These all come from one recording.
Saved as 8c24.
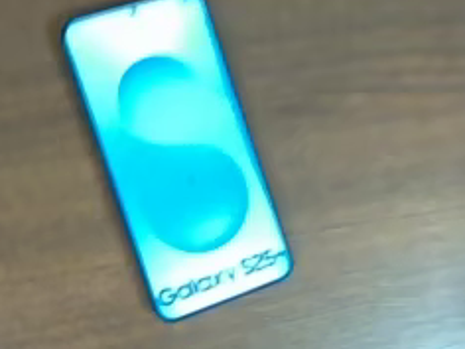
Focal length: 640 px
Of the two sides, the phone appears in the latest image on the left.
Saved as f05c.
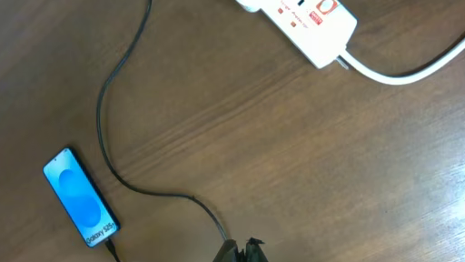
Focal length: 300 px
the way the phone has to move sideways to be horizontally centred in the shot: right.
